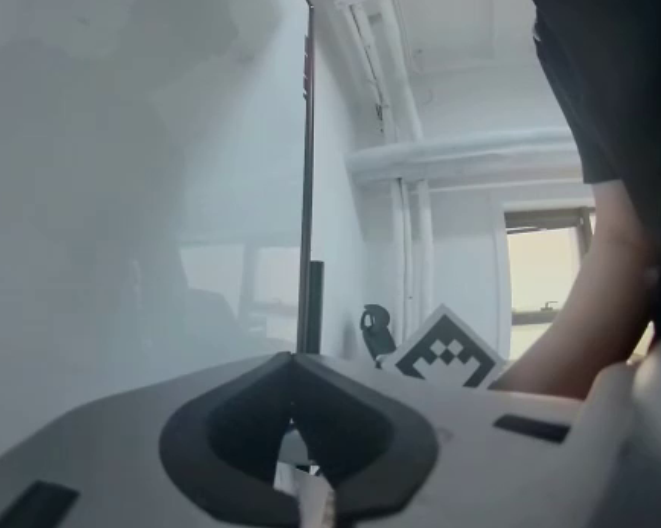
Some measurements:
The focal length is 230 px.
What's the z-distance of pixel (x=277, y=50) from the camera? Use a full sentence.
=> Pixel (x=277, y=50) is at a depth of 20.7 centimeters.
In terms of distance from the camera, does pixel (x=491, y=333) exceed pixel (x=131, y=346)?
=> Yes
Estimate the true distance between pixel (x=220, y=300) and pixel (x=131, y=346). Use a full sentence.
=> As the crow flies, pixel (x=220, y=300) to pixel (x=131, y=346) is 7.0 centimeters.
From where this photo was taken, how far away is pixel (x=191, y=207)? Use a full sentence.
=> By my estimate, pixel (x=191, y=207) is 12.8 centimeters from the camera.
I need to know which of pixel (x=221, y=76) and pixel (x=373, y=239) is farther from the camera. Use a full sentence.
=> In terms of distance to the camera, between pixel (x=221, y=76) and pixel (x=373, y=239) the larger belongs to pixel (x=373, y=239).
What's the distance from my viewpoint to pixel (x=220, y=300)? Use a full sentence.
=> Pixel (x=220, y=300) is at a depth of 15.7 centimeters.
